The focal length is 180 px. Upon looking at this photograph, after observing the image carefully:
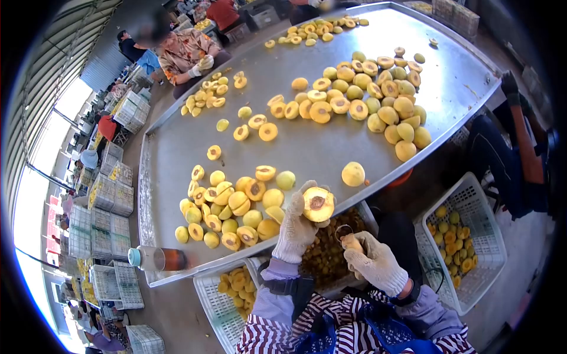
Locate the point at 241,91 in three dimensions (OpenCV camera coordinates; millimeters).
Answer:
(-215, -430, 861)

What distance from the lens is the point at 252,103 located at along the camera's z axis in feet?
2.55

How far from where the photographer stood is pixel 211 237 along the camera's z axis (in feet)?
1.90

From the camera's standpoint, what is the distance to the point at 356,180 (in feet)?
1.57

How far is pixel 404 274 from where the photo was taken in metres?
0.22

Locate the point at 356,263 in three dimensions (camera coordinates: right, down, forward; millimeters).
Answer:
(114, 139, 241)

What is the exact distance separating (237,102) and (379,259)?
2.816 ft

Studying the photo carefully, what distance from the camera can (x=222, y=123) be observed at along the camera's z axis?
770 millimetres

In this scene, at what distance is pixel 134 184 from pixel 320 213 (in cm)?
249.8

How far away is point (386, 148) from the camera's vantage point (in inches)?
20.09

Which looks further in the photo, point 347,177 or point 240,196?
point 240,196

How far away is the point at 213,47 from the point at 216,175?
1.04 meters

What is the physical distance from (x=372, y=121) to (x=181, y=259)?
886 millimetres

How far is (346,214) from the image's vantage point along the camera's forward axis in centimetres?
73.9

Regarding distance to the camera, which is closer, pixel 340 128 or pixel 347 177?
pixel 347 177

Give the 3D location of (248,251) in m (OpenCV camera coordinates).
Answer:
(-0.102, 0.227, 0.494)

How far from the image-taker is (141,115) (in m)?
2.27

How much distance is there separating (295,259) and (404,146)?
431 millimetres

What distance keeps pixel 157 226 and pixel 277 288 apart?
0.78 metres

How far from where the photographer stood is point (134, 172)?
1.87m
